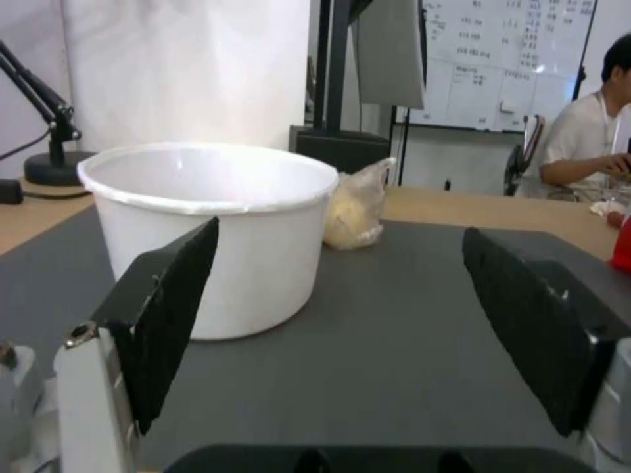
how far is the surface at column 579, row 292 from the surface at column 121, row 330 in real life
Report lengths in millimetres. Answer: 113
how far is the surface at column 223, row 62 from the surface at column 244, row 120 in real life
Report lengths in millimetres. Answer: 107
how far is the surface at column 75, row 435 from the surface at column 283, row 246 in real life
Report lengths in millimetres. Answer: 202
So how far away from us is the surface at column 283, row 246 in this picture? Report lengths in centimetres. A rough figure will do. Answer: 26
